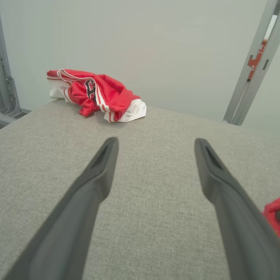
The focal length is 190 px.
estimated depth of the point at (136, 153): 31 cm.
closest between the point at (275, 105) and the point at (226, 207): The point at (226, 207).
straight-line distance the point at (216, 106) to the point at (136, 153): 55 cm.
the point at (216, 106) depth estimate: 73 cm.
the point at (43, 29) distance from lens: 74 cm.
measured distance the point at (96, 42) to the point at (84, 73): 36 cm.
